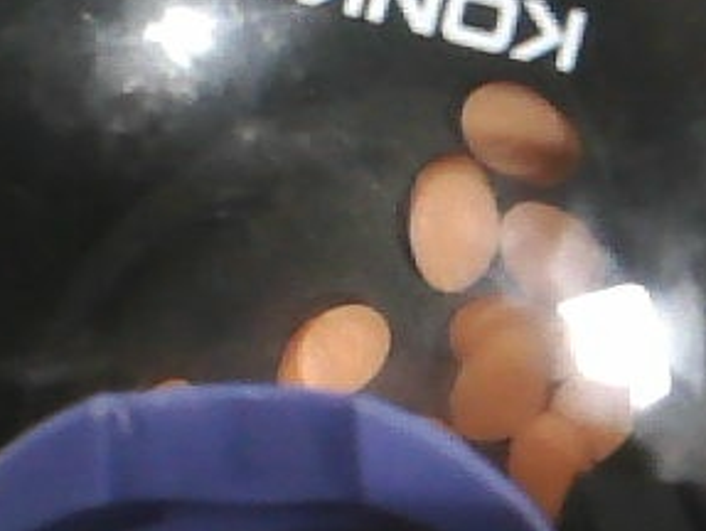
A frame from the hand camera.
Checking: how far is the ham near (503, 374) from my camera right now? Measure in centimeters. 23.9
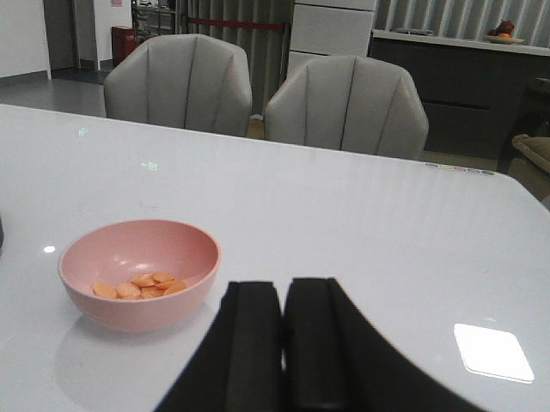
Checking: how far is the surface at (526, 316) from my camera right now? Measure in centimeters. 44.0
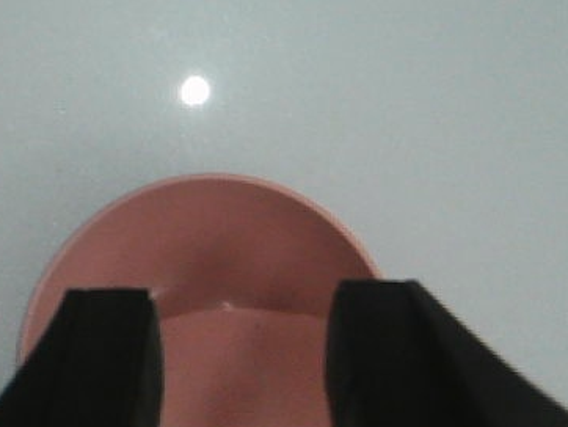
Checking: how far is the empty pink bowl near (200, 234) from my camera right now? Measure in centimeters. 31.7
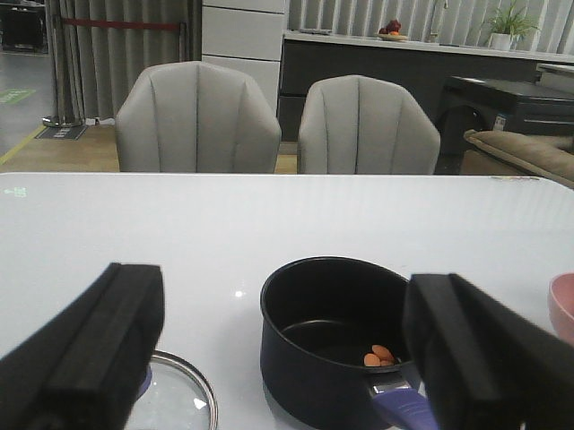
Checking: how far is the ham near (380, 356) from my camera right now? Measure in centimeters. 47.2
